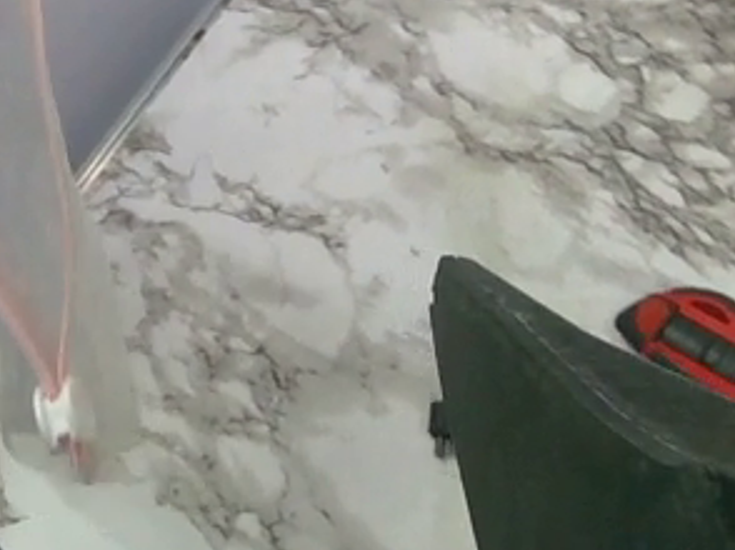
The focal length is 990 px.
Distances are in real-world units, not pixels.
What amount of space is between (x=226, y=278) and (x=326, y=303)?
0.205ft

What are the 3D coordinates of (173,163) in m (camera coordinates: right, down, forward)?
(-0.115, -0.066, 0.575)

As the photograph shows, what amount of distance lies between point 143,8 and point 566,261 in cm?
34.5

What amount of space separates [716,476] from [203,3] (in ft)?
2.130

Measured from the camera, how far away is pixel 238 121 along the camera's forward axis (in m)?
0.572

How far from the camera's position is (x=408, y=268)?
0.485 m

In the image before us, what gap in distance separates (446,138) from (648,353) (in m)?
0.158

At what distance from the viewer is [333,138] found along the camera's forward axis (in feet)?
1.766

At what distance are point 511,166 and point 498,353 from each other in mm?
382

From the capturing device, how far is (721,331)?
40.3cm

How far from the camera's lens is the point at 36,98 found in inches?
10.69

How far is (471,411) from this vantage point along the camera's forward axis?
0.130 metres

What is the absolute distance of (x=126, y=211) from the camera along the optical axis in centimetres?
57.2

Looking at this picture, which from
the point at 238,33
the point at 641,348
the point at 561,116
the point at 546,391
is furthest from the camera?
the point at 238,33

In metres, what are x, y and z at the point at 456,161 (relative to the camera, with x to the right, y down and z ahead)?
(0.043, -0.058, 0.502)

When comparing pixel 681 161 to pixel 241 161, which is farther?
pixel 241 161

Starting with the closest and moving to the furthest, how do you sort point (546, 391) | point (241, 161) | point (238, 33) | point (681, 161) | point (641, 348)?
1. point (546, 391)
2. point (641, 348)
3. point (681, 161)
4. point (241, 161)
5. point (238, 33)

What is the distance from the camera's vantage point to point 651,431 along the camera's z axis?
88mm

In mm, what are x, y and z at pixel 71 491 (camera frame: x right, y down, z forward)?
(-151, 110, 500)

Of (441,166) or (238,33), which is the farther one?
(238,33)

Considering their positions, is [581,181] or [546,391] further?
[581,181]

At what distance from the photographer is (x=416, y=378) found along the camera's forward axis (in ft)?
1.507

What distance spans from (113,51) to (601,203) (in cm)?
34.2
